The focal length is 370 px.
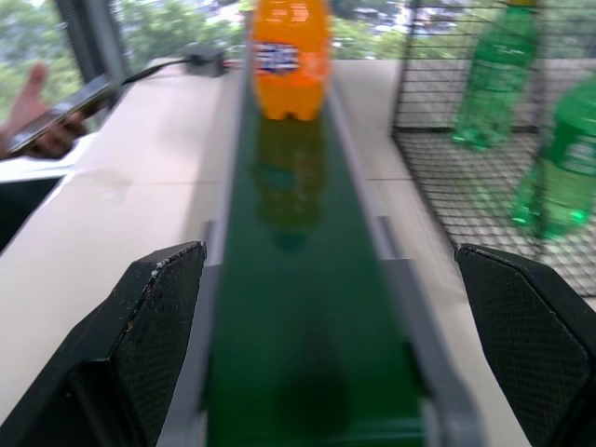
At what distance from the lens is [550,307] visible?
6.4cm

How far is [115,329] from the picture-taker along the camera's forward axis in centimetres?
6.0

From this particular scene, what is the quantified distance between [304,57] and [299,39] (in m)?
0.013

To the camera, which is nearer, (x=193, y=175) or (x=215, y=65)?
(x=193, y=175)

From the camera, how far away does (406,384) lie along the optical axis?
14.6 centimetres

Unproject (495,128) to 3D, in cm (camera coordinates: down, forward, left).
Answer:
(-10.4, 39.4, -21.4)

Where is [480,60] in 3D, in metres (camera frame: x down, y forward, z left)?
(-0.163, 0.361, -0.182)

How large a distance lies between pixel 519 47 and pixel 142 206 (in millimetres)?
388

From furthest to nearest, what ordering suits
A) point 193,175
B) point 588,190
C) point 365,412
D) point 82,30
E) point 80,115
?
point 82,30 > point 80,115 > point 193,175 > point 588,190 > point 365,412

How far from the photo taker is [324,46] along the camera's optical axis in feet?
0.930

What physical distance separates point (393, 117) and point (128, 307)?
0.415 meters

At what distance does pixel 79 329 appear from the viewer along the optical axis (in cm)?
6.1

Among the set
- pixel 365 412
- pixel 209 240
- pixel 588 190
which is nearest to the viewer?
pixel 365 412

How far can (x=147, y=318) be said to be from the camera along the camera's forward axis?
67mm

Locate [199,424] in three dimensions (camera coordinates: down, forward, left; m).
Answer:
(0.073, 0.134, 0.036)

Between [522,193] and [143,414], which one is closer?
[143,414]

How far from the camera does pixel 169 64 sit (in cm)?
61.5

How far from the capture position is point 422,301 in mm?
175

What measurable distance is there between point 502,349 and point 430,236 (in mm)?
233

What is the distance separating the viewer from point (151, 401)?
66 millimetres

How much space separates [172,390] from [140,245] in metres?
0.257

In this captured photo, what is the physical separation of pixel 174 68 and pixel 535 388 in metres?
0.681

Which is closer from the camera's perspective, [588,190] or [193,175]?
[588,190]
